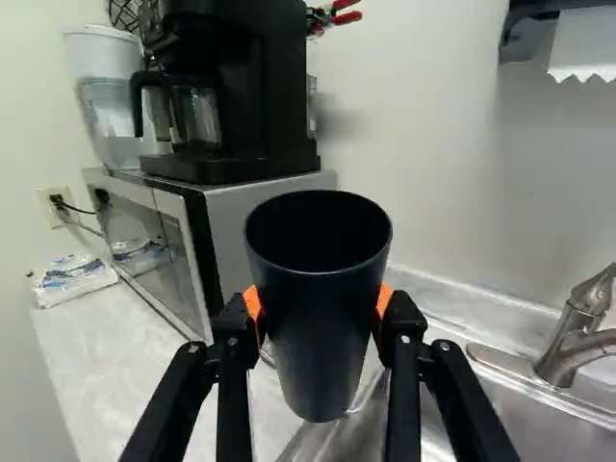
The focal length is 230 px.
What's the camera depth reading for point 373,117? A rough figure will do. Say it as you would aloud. twenty-one inches
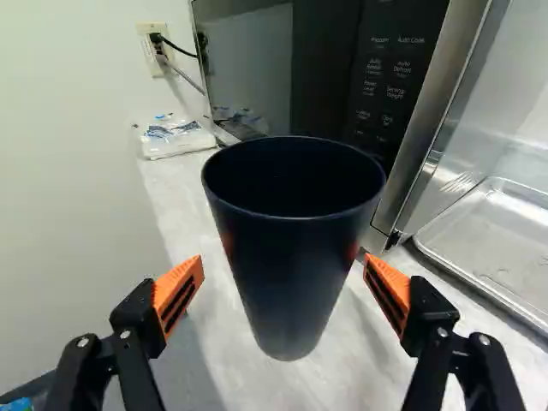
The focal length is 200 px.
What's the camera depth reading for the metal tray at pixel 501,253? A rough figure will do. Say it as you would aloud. eleven inches
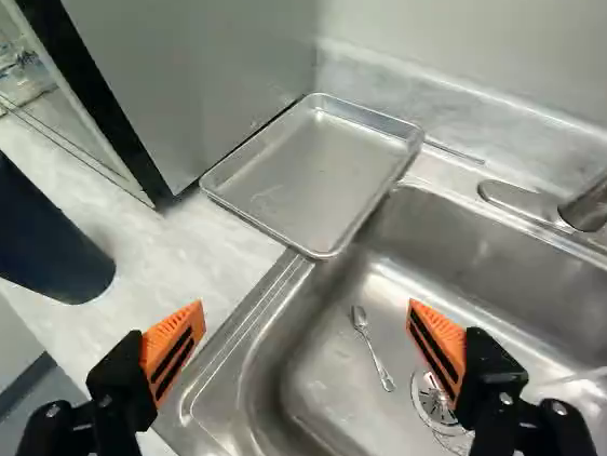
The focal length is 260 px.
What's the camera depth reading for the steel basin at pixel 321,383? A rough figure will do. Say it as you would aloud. seventeen inches
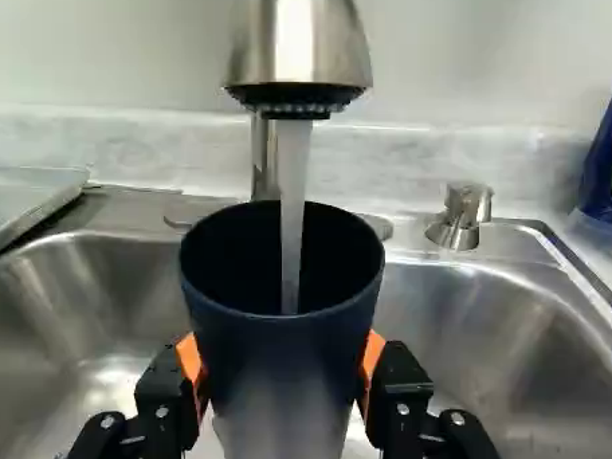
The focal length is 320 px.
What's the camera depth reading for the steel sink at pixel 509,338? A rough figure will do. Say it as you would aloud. twelve inches
